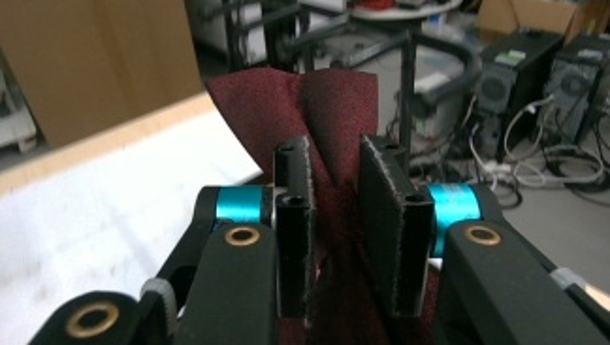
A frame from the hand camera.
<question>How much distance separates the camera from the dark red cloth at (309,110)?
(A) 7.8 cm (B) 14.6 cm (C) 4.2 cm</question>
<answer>(B) 14.6 cm</answer>
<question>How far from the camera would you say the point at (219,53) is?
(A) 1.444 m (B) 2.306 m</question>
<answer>(B) 2.306 m</answer>
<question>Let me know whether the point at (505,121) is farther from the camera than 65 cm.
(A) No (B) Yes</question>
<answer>(B) Yes</answer>
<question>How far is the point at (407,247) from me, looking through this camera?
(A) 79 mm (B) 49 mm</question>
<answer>(A) 79 mm</answer>
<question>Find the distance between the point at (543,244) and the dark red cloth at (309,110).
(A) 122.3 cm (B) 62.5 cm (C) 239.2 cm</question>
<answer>(A) 122.3 cm</answer>
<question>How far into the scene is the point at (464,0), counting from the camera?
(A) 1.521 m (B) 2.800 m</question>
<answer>(B) 2.800 m</answer>
